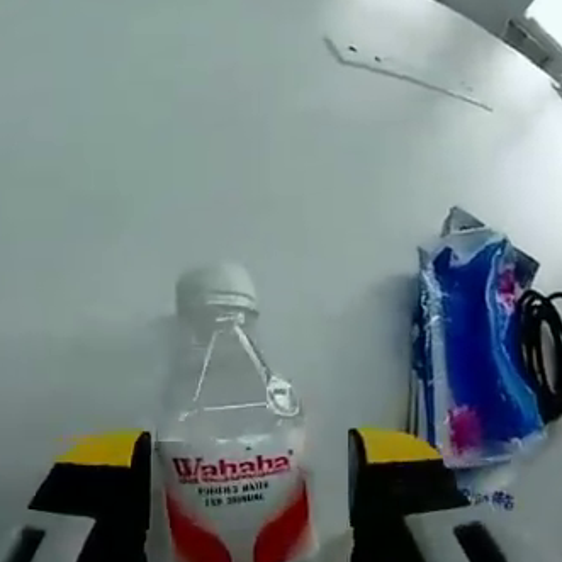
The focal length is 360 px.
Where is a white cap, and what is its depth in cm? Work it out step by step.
Pixel: (218, 286)
Edge pixels: (177, 289), (253, 287)
Size in pixels = √((253 - 177)² + (289 - 287)²) = 76 px
Actual size ≈ 3.0 cm
Depth = focal length · actual size / size in pixels = 360 · 3.0 / 76 = 14.2 cm
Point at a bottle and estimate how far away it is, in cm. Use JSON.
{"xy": [230, 435], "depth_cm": 10.0}
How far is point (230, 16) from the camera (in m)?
0.318
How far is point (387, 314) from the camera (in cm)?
20.2
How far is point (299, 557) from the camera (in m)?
0.088
